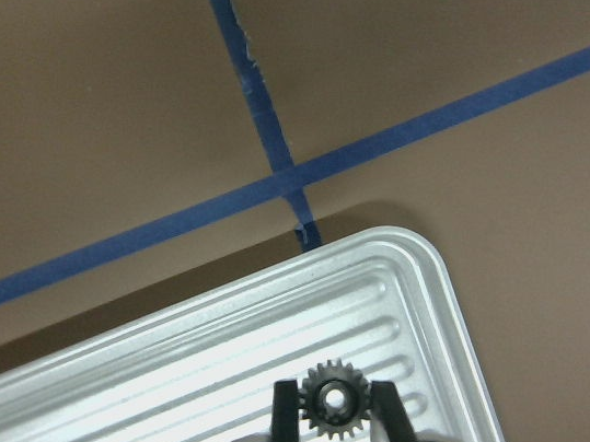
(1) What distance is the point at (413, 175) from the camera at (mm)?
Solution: 227 mm
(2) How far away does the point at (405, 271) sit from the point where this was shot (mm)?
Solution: 227 mm
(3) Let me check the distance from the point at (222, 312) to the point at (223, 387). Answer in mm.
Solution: 36 mm
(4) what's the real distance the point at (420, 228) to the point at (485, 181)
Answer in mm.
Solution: 36 mm
